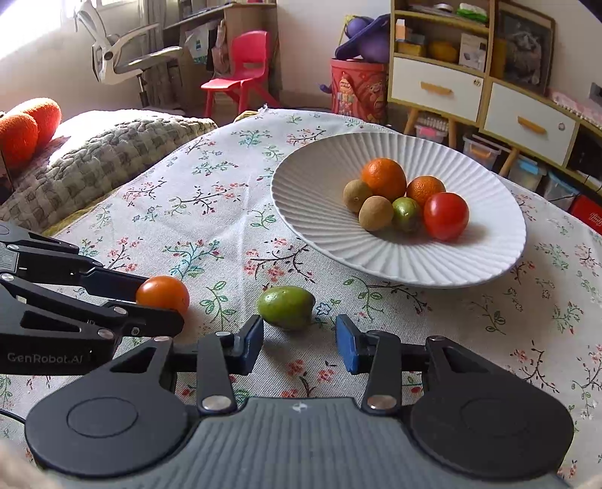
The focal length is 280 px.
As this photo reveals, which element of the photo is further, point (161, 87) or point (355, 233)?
point (161, 87)

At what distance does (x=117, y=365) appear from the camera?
63 millimetres

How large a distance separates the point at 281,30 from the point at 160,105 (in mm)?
974

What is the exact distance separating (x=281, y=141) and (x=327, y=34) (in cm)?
127.3

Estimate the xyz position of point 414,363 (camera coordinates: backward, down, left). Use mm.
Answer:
(-85, 37, -40)

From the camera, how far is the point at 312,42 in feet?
3.908

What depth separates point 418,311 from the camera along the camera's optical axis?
0.546 ft

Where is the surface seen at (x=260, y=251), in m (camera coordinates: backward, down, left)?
(-0.208, -0.003, 0.028)

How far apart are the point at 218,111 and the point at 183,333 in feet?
5.363

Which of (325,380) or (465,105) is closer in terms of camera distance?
(325,380)

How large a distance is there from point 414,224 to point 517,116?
95.2 centimetres

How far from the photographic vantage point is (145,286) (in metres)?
0.153

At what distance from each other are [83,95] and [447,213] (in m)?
2.030

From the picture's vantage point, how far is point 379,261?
0.161 meters

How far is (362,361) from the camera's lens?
9.4 centimetres

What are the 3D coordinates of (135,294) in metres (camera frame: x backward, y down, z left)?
(-0.161, 0.026, 0.107)

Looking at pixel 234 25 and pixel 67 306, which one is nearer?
pixel 67 306

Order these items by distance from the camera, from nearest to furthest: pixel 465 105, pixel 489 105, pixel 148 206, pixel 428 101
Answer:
pixel 148 206 → pixel 489 105 → pixel 465 105 → pixel 428 101

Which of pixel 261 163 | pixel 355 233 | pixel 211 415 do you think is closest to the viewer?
pixel 211 415

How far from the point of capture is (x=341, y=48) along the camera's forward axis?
913 mm

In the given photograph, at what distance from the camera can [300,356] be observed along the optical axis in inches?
5.99

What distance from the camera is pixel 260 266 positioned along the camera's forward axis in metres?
0.197

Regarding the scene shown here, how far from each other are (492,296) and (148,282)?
0.779ft
